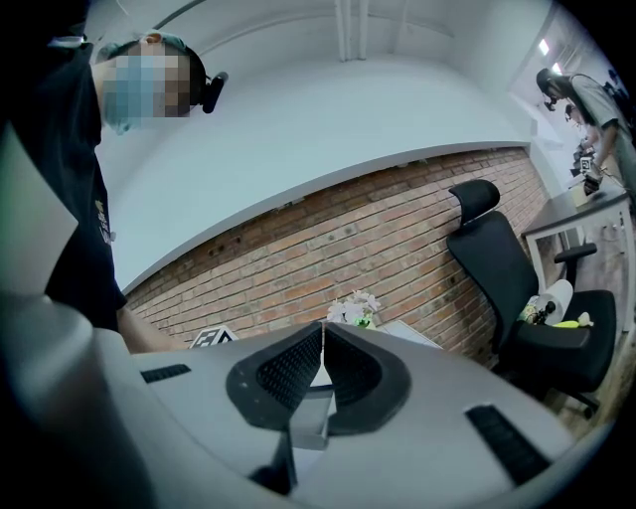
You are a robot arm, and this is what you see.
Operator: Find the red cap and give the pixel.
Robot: I can't see the red cap here.
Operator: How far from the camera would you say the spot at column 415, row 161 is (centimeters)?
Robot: ~69.1 centimeters.
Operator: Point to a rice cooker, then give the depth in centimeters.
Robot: I can't see the rice cooker here.
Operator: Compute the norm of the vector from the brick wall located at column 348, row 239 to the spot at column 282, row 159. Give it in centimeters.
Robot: ~46.7 centimeters.
